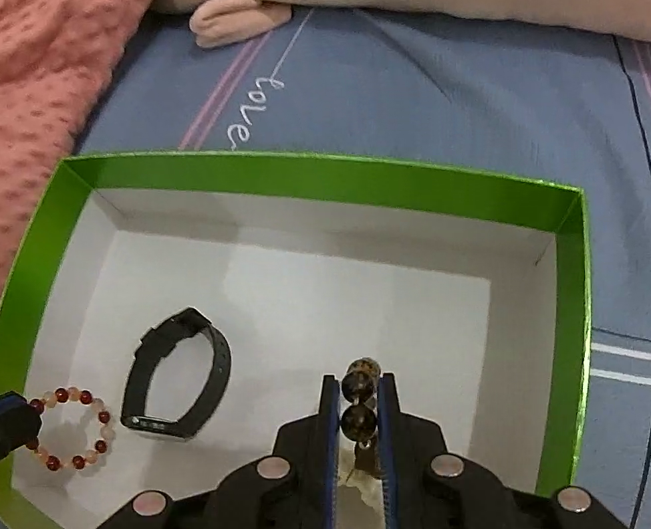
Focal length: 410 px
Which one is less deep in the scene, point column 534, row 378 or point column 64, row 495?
point column 534, row 378

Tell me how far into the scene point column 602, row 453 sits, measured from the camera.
15.4 cm

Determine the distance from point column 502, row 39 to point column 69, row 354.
39.2 cm

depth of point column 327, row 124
26.7 cm

